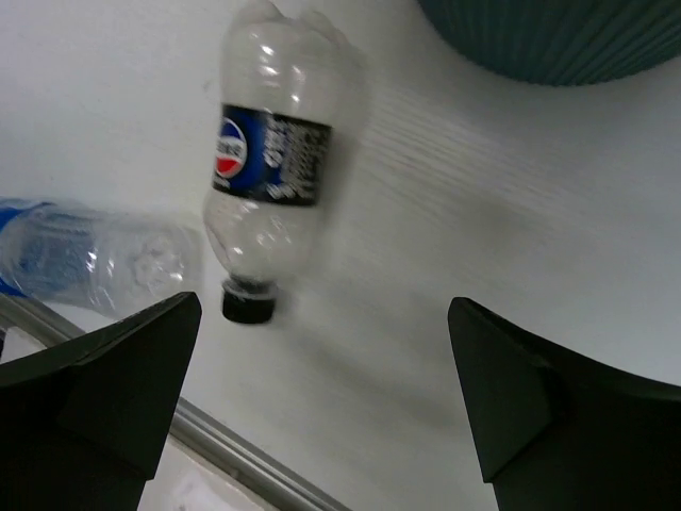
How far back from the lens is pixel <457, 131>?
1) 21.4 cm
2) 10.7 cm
1) 21.4 cm
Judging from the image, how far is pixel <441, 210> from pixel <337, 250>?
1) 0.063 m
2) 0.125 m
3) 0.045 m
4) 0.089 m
1) 0.063 m
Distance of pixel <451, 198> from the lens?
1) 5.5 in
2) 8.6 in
2) 8.6 in
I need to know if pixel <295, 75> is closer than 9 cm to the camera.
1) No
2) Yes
1) No
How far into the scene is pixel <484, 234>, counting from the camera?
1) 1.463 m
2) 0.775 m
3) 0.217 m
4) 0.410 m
3) 0.217 m
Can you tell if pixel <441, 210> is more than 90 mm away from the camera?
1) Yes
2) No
1) Yes
